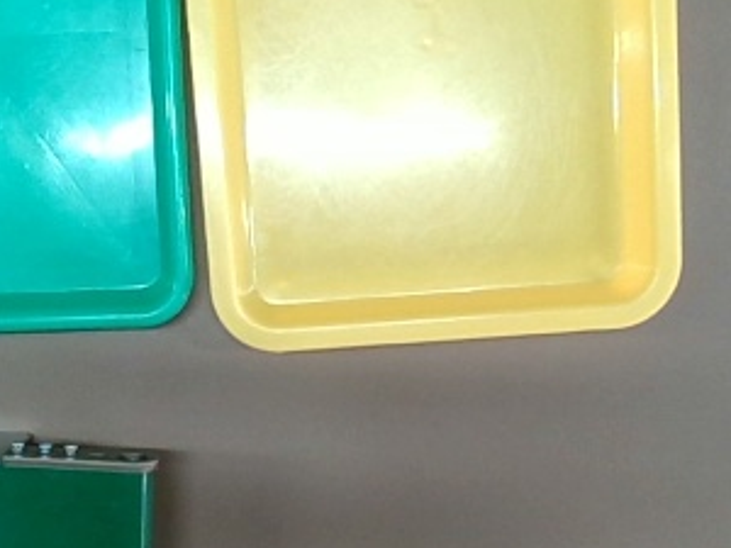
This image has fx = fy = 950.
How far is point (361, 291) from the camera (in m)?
0.558
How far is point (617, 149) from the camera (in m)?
0.544
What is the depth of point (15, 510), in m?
0.507
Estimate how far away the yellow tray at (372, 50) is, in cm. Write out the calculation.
Actual span ≈ 26.4 cm
Edges: (194, 55), (676, 44)
Apparent span = √((676 − 194)² + (55 − 44)²) = 482 px
Depth = focal length × actual span / apparent span = 950 × 26.4 / 482 = 52.0 cm
